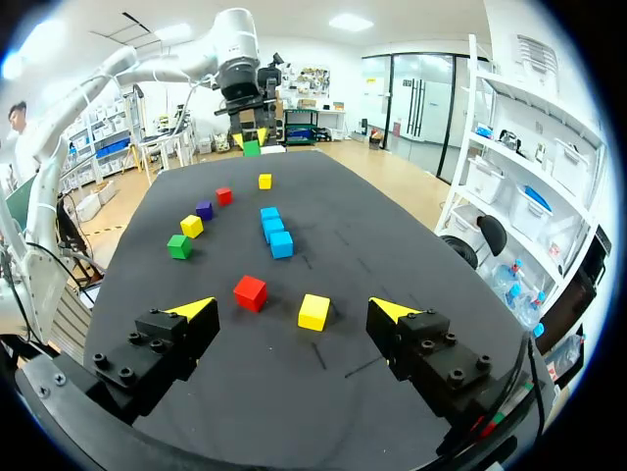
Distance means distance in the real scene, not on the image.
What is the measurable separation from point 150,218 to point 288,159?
0.518 metres

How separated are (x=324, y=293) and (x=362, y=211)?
0.248 m

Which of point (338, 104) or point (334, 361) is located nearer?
point (334, 361)

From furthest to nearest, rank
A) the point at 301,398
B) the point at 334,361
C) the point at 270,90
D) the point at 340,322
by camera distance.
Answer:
the point at 270,90
the point at 340,322
the point at 334,361
the point at 301,398

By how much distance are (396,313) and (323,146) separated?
416.6 centimetres

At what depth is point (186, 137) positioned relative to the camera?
269.3 cm

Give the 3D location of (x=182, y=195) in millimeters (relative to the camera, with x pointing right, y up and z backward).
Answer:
(-323, 91, -501)

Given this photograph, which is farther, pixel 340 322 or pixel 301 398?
pixel 340 322

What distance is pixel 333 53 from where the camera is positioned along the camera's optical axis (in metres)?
3.432

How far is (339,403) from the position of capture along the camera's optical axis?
5.92 inches

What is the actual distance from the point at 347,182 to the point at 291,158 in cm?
27.3

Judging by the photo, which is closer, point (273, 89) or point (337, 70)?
point (273, 89)

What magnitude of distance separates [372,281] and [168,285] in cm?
31.3

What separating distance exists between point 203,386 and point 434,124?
4102 mm

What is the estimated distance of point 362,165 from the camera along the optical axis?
3036 millimetres

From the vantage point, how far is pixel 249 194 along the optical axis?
50.4 cm

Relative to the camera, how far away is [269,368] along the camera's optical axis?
18.4 cm

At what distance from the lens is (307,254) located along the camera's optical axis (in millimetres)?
336

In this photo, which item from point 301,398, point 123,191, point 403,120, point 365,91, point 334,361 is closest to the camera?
point 301,398

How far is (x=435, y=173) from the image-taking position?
9.982 ft

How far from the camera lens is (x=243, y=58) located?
0.306 meters

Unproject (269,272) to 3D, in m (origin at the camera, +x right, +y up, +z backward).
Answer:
(-0.045, -0.064, -0.301)

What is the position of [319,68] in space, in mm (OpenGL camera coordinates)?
(442, 3607, -3611)
